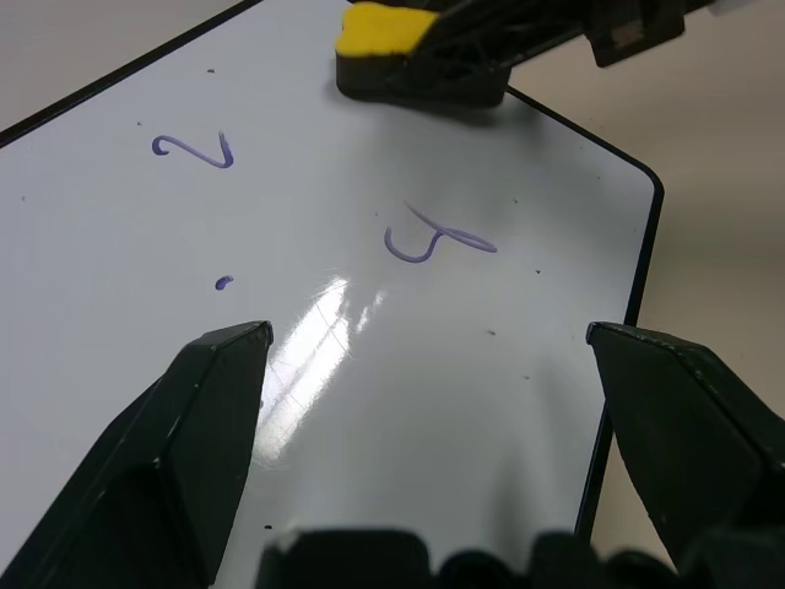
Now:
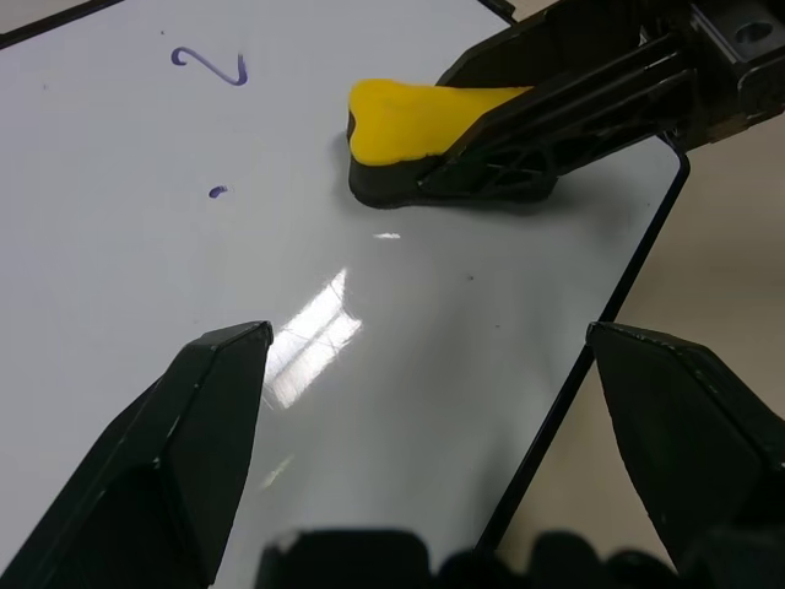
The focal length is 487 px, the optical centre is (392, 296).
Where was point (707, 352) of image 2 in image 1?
on the gripper
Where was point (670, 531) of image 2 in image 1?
on the gripper
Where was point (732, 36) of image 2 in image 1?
moved
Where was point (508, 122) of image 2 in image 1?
moved
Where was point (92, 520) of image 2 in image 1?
on the gripper
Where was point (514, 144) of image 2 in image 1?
moved
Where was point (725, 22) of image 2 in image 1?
moved
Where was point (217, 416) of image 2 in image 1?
on the gripper
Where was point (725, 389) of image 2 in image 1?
on the gripper
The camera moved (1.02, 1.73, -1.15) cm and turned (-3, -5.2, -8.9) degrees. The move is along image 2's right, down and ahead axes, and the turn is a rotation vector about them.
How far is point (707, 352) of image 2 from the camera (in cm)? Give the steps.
In image 1: it moves with the camera, so can't triangulate
Depth ≈ 7.5 cm
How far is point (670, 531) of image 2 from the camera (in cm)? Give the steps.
In image 1: it moves with the camera, so can't triangulate
Depth ≈ 7.5 cm
